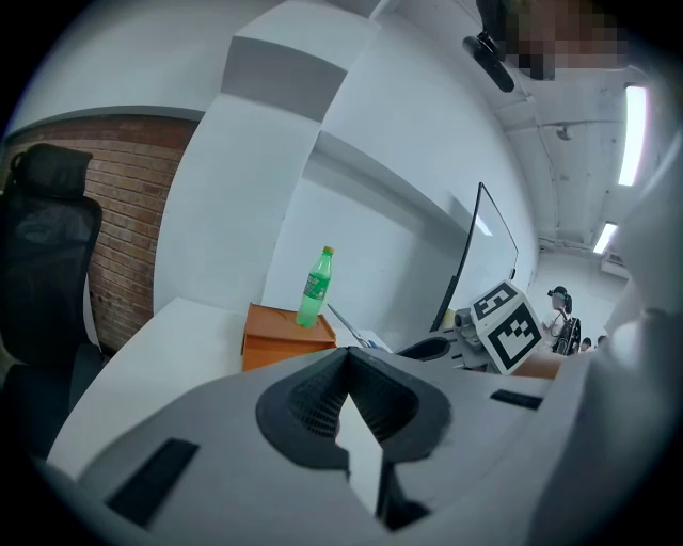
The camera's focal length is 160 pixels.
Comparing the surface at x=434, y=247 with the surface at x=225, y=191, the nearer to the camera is the surface at x=225, y=191.
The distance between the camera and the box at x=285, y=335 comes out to 37.7 cm.
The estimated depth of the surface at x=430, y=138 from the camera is 66.4 cm.
